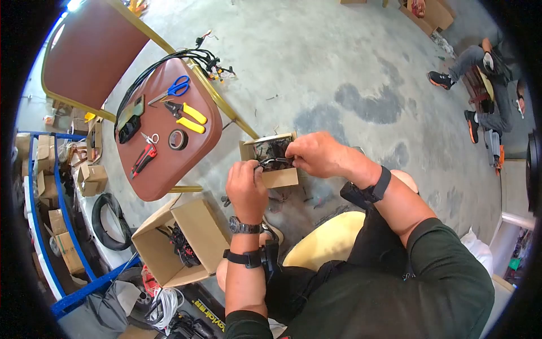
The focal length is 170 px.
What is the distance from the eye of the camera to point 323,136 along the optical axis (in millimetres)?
313

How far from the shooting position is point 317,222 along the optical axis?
0.783m

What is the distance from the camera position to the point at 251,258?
12.48 inches

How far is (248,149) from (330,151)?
19.87 inches

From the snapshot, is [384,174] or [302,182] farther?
[302,182]

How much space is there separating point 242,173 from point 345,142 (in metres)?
0.627

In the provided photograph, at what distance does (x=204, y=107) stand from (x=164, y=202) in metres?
0.805

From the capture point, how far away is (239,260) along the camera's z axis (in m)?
0.313

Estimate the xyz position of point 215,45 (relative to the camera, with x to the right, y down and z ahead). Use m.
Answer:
(-0.372, -0.783, 0.809)

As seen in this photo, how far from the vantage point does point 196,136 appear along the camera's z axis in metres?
0.389

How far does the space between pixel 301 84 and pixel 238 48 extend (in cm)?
44.0

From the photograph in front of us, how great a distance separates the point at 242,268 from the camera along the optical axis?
0.310 meters

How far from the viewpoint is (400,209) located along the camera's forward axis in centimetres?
24.5

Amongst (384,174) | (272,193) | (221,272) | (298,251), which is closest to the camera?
(384,174)

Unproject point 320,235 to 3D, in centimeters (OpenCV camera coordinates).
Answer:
(14.8, 20.7, 53.1)

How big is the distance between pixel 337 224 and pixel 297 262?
185mm

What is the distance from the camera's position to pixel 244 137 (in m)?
0.825

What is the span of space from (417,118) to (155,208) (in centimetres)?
171.9

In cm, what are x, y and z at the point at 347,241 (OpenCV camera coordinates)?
(23.0, 21.8, 48.8)

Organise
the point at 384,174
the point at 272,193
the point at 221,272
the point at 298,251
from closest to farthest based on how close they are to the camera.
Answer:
the point at 384,174, the point at 221,272, the point at 298,251, the point at 272,193

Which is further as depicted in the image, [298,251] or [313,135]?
[298,251]

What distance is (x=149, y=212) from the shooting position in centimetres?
93.2

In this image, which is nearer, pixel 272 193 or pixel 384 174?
pixel 384 174
